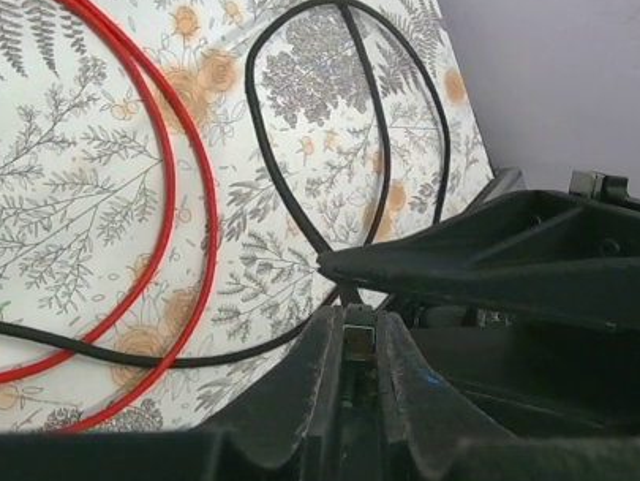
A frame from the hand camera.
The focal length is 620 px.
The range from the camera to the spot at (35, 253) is 35 centimeters.
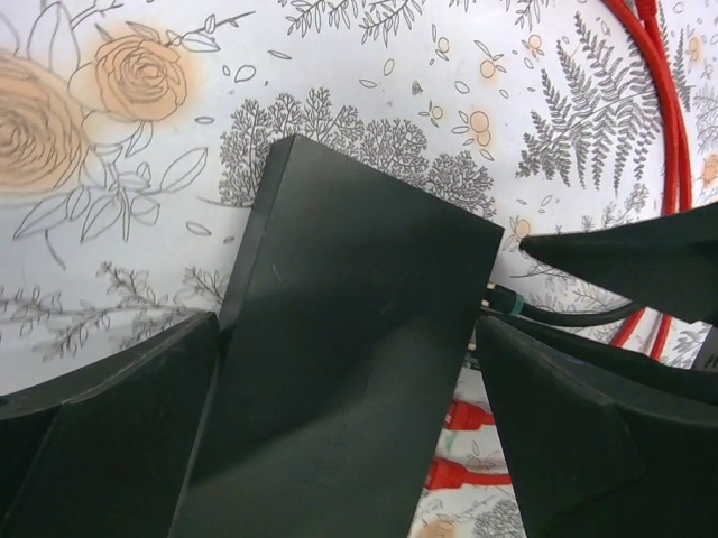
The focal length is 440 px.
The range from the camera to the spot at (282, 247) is 14 centimeters.
